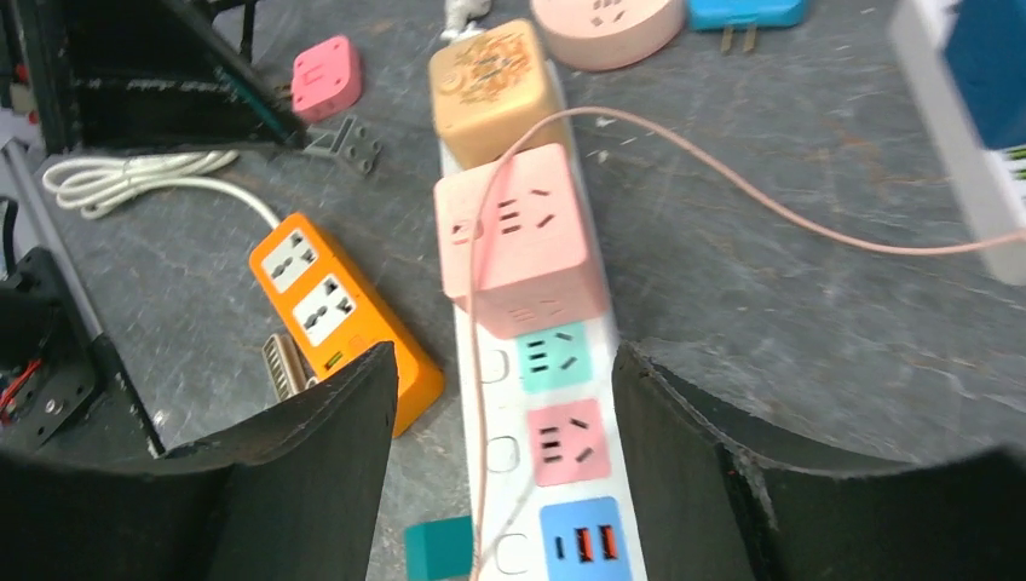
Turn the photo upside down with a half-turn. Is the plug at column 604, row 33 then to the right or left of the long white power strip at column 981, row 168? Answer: Right
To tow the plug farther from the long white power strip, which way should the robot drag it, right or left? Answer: Left
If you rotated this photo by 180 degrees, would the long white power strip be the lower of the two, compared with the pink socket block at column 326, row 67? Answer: No
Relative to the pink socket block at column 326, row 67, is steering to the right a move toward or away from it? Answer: Away from
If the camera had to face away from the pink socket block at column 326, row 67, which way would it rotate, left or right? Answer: Right
